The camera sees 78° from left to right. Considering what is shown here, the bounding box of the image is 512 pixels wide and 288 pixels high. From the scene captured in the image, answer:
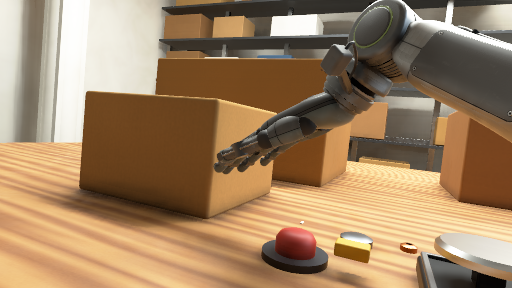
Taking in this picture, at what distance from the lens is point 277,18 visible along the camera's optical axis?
11.188 feet

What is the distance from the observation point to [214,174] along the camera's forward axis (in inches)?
22.34

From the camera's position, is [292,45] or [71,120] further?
[292,45]

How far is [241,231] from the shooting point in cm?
52.7

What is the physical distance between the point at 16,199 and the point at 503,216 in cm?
116.2

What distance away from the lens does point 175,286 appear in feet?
1.09

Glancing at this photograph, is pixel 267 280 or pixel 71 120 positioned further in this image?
pixel 71 120

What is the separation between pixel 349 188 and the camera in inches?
42.34

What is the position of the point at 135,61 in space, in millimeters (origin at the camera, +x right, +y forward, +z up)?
(-1438, 3750, 985)

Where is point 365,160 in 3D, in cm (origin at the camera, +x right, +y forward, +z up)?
(105.6, 303.2, -15.9)

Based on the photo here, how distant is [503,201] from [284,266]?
3.038 ft

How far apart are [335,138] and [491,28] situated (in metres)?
3.07

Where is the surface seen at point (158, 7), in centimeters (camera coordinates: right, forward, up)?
(-124.0, 399.5, 173.6)

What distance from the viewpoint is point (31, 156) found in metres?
1.08

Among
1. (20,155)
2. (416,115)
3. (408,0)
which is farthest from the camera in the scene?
(416,115)

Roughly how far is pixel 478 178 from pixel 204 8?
3.56 m

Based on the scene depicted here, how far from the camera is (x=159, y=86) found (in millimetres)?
1282

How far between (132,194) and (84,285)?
32.7cm

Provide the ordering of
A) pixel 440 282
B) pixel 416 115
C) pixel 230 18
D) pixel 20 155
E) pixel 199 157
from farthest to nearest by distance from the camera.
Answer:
pixel 230 18
pixel 416 115
pixel 20 155
pixel 199 157
pixel 440 282

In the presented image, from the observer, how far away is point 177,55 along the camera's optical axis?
3931 mm

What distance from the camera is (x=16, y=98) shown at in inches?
103.38

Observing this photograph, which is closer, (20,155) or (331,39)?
(20,155)

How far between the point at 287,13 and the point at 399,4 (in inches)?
144.02
